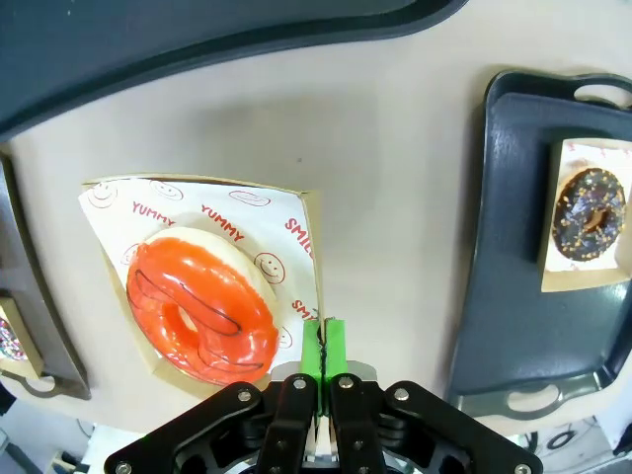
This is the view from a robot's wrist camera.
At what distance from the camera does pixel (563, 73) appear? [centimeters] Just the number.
24

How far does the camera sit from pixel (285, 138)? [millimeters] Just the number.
287

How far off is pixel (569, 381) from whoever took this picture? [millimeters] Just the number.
387

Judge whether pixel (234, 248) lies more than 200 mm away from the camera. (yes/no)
no

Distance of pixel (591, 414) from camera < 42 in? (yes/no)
yes

